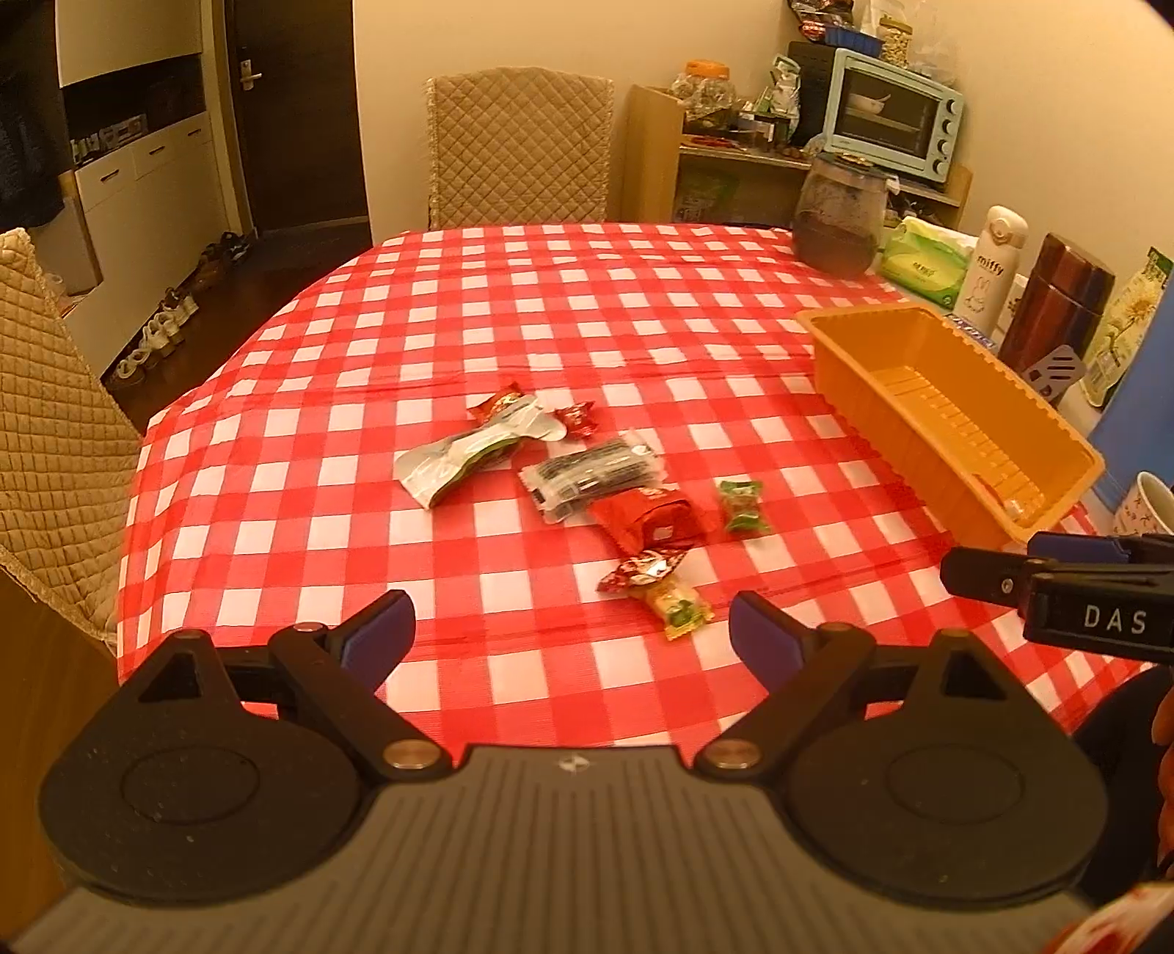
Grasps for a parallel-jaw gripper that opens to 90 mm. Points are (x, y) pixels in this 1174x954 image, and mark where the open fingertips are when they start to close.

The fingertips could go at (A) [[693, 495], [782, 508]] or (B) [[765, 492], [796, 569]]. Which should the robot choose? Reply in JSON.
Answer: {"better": "A", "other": "slips"}

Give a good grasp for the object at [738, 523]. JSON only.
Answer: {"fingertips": [[707, 509], [773, 513]]}

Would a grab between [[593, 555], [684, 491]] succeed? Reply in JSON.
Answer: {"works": true}

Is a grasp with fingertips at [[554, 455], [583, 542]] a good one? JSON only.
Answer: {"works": true}

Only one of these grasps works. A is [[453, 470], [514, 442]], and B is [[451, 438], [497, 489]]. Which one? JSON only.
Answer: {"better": "B", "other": "too_narrow"}

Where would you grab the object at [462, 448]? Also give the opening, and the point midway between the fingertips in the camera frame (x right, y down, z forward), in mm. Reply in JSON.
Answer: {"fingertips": [[462, 406], [508, 473]], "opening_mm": 81, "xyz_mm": [-63, -18, 383]}

